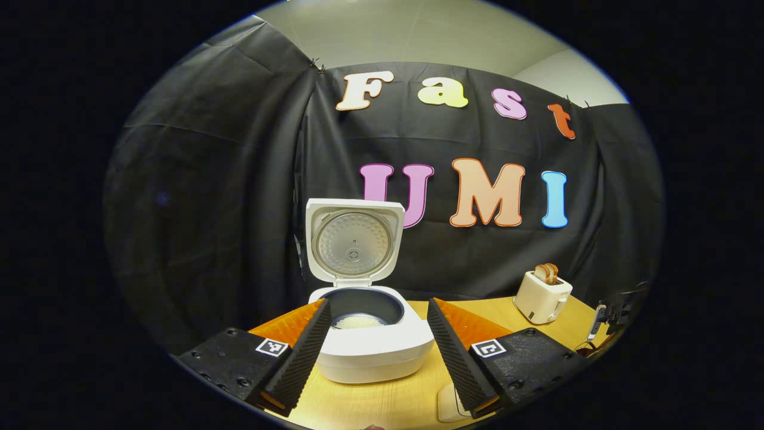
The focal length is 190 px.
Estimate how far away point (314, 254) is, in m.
0.437
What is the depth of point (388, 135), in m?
0.754
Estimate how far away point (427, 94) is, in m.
0.687
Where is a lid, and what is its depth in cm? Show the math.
Pixel: (354, 227)
Edges: (306, 241), (399, 243)
Size in pixels = √((399 − 306)² + (243 − 241)²) = 93 px
Actual size ≈ 22.8 cm
Distance from the camera = focal length × actual size ÷ size in pixels = 190 × 22.8 ÷ 93 = 46.6 cm
